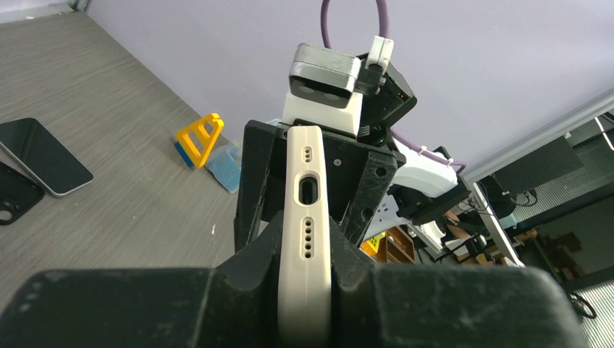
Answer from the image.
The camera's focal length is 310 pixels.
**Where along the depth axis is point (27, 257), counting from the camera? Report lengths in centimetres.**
42.9cm

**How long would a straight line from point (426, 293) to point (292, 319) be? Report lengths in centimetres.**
4.5cm

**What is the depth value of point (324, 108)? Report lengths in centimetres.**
23.7cm

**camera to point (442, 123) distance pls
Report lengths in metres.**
0.819m

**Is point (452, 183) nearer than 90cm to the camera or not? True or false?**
true

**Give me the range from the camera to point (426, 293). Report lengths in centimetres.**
3.2cm

